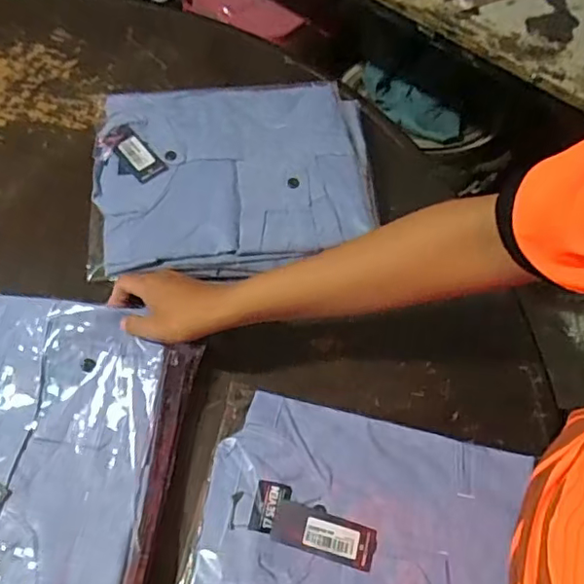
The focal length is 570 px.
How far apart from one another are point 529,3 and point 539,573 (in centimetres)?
77.3

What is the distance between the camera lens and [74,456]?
530 mm

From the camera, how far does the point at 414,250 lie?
46.8cm

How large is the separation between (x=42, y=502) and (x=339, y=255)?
34.7 centimetres

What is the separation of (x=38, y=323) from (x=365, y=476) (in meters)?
0.367

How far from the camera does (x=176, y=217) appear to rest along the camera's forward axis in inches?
25.63

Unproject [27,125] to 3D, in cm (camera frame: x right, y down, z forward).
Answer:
(-37.5, -23.6, 78.5)

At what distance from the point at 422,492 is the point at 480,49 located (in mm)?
605

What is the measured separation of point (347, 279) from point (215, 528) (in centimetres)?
27.4

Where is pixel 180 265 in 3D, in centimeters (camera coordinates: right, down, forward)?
(-12.7, -3.0, 64.0)

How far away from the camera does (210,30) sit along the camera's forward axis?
0.874 meters

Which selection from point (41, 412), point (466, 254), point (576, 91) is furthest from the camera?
point (576, 91)

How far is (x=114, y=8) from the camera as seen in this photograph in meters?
0.886

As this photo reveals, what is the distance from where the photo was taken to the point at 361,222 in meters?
0.675

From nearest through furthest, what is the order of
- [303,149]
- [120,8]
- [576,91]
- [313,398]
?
[313,398] < [303,149] < [576,91] < [120,8]

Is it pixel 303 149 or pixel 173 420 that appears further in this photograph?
pixel 303 149

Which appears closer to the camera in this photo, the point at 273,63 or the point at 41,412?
the point at 41,412

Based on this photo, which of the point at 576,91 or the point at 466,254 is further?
the point at 576,91

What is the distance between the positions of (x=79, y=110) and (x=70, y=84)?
60mm

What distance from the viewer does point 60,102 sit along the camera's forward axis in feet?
2.659

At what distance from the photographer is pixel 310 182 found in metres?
0.686

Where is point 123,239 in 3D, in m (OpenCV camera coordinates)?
(-0.193, -0.059, 0.640)

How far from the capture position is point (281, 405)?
0.616 m
